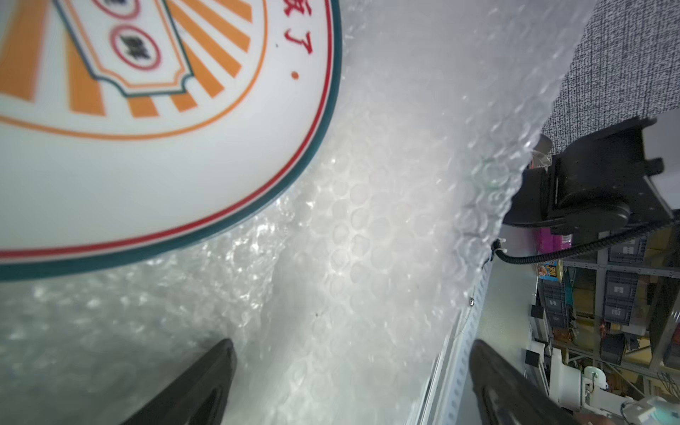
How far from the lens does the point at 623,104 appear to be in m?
0.41

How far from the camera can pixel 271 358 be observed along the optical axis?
104 mm

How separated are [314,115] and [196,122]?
5.1 cm

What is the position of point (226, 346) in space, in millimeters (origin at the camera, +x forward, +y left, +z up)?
(90, 45, -47)

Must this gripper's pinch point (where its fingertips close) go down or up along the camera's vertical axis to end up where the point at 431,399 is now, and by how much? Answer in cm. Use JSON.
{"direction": "down", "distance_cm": 11.0}

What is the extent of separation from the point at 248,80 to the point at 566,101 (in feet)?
1.94

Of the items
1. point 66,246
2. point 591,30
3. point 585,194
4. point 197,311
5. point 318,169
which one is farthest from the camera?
point 591,30

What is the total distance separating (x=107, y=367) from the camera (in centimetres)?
6.8

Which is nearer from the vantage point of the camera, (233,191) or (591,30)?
(233,191)

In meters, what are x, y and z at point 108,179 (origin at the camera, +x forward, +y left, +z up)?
(0.067, 0.066, 0.009)

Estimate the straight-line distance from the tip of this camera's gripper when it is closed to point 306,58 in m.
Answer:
0.12

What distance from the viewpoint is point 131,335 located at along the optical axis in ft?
0.23

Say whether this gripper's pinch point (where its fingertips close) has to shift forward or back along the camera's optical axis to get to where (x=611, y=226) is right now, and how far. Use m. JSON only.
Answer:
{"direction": "forward", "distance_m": 0.119}

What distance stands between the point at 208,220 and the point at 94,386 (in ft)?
0.17

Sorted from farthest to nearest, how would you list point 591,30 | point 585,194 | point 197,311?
point 591,30 → point 585,194 → point 197,311

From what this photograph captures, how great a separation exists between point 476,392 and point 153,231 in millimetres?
111

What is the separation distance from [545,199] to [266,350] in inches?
10.83

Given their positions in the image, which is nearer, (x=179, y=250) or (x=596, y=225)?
(x=179, y=250)

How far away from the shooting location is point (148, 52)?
0.231 feet

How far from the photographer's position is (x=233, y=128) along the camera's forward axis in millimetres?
89

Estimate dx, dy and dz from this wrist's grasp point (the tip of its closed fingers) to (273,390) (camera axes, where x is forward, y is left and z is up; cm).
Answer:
(0.9, 3.2, -2.2)

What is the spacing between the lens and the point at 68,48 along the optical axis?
0.06 metres

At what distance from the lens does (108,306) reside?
6.8cm

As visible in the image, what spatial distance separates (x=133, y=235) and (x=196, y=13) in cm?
7.0

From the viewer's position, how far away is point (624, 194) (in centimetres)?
19.7

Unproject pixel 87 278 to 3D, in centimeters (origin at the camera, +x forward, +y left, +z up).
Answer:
(6.4, 6.9, -1.6)

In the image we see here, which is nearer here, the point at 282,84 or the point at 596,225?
the point at 282,84
